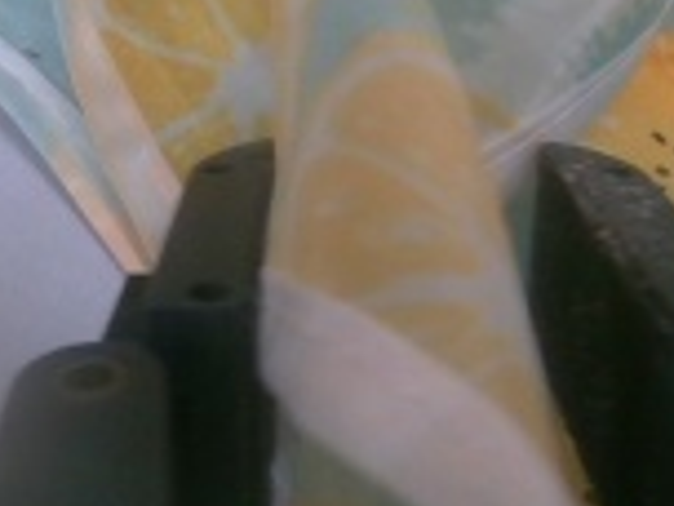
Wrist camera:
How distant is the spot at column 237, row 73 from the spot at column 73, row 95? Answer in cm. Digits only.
3.0

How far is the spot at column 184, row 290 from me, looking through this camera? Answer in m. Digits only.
0.076

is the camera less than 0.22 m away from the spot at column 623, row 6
yep

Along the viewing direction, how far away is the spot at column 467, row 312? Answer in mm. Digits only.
81

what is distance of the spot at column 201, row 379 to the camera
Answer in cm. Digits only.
7.4

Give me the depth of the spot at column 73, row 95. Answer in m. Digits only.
0.120

